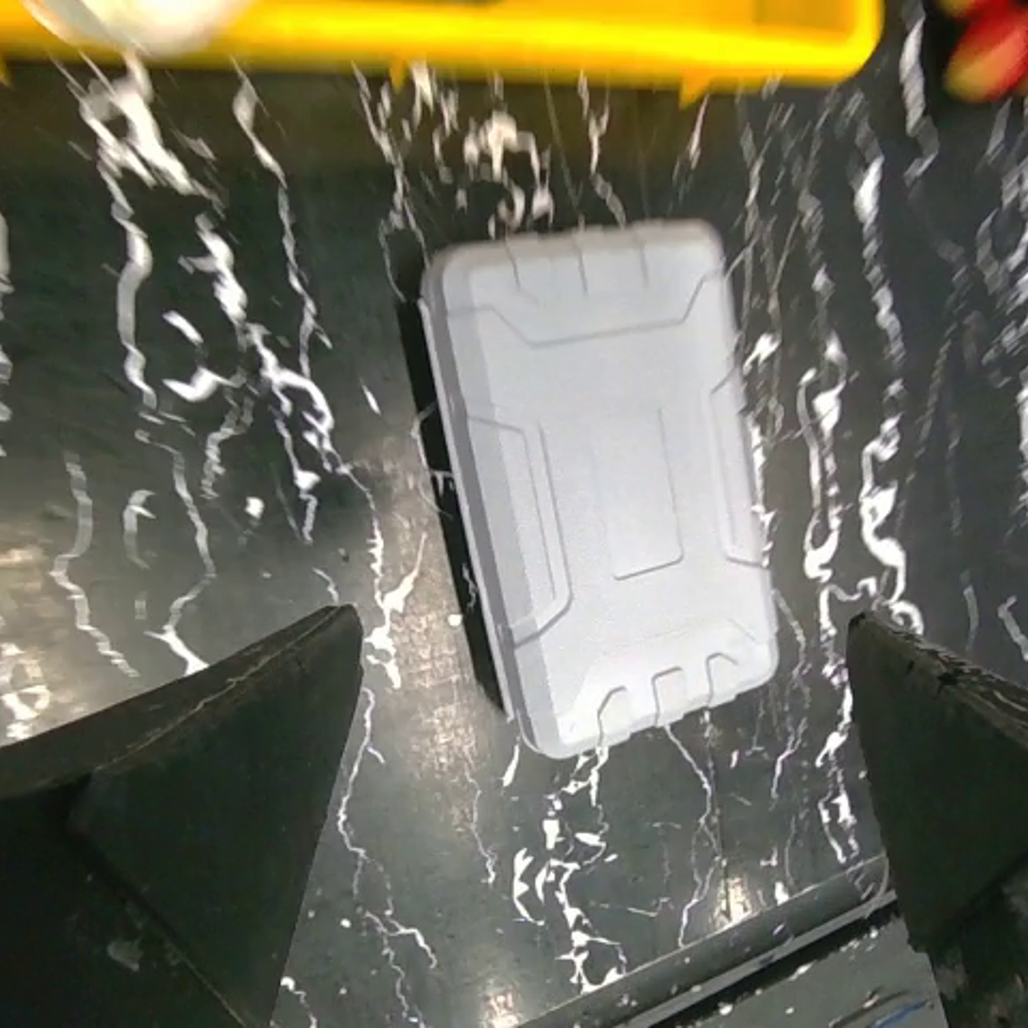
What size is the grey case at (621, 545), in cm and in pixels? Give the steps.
Physical size ≈ 19.3 cm
Edge pixels: (563, 236), (656, 724)
Apparent size = √((656 − 563)² + (724 − 236)²) = 497 px
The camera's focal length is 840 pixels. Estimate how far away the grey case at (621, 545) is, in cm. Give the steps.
Distance from the camera = focal length × physical size ÷ apparent size = 840 × 19.3 ÷ 497 = 32.6 cm
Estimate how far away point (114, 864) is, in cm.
7.6
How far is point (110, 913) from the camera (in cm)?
7.5
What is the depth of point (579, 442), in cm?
31.0
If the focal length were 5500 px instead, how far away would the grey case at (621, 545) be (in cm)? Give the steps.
Distance from the camera = focal length × physical size ÷ apparent size = 5500 × 19.3 ÷ 497 = 213.6 cm
